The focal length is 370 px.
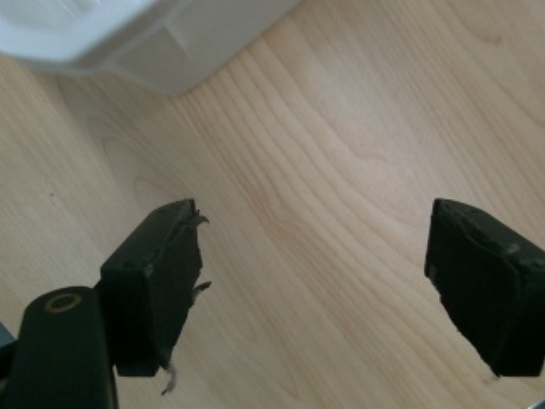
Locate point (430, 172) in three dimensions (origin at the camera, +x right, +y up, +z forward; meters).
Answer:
(0.097, 0.019, 0.224)

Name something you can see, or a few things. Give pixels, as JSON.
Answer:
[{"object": "white bin", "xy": [135, 41]}]

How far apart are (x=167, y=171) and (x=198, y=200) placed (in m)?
0.025

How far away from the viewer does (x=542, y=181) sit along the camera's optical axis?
0.224 meters

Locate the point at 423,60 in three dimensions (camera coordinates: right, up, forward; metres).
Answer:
(0.089, 0.085, 0.215)

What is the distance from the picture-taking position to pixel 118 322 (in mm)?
71

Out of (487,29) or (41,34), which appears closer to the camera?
(41,34)

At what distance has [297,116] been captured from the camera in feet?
0.721

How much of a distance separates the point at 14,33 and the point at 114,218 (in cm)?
14.5

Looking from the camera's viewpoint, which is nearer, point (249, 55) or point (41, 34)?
point (41, 34)

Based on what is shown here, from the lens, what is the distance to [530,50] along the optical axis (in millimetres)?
214

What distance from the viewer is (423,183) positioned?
225mm

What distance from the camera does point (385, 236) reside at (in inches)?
9.01

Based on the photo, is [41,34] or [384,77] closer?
[41,34]

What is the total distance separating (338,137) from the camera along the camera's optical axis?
0.726 ft

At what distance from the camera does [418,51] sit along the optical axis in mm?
215

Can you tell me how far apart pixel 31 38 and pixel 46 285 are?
183mm

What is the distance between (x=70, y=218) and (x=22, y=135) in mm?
56
